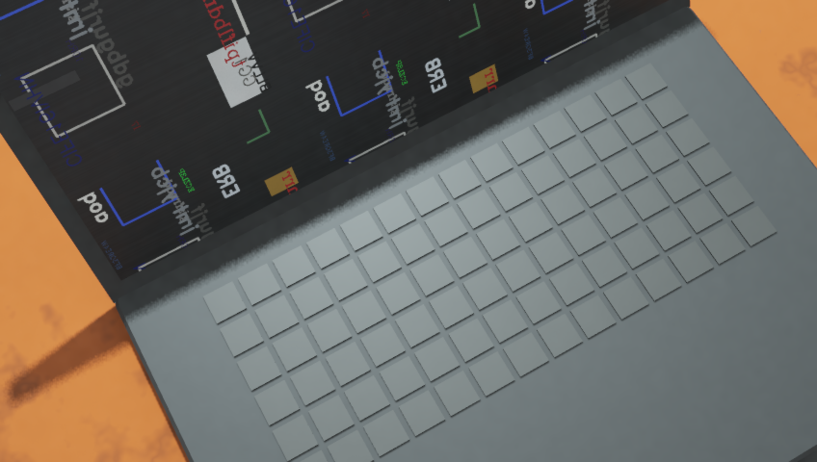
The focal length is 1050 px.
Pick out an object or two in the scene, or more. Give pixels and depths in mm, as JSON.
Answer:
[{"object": "laptop", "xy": [431, 224], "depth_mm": 526}]

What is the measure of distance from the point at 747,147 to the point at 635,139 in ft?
0.188

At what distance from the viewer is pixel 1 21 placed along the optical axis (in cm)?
41.5

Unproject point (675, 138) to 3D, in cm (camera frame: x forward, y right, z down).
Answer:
(54.0, 13.8, -4.8)

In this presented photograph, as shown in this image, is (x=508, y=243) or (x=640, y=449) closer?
(x=640, y=449)

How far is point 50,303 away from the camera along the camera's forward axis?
52.8 centimetres

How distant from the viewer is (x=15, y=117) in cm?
44.1

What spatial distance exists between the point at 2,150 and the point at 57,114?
0.132 meters

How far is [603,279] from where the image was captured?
0.513 meters

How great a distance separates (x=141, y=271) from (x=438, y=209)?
0.150 m

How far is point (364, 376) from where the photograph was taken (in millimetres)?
499

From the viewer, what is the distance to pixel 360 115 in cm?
51.7

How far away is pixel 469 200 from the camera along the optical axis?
53.0cm

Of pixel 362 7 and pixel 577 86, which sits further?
pixel 577 86

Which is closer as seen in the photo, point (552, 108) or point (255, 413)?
point (255, 413)

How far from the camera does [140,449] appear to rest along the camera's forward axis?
50.0 centimetres

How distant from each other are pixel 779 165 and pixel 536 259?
0.136 meters

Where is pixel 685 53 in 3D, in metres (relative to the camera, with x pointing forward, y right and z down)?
(0.560, 0.148, -0.095)
